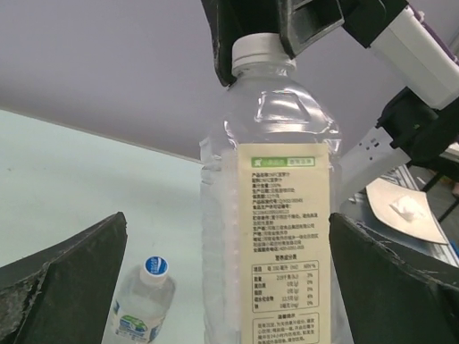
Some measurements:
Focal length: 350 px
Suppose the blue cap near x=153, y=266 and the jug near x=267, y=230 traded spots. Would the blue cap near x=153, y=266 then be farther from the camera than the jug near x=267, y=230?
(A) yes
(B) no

(B)

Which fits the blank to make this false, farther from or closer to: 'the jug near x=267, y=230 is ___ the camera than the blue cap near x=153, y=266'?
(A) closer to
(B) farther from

(B)

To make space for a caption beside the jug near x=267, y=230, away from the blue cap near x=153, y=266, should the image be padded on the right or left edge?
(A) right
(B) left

(A)

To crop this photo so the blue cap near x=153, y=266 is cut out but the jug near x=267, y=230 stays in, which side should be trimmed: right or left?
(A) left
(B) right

(A)

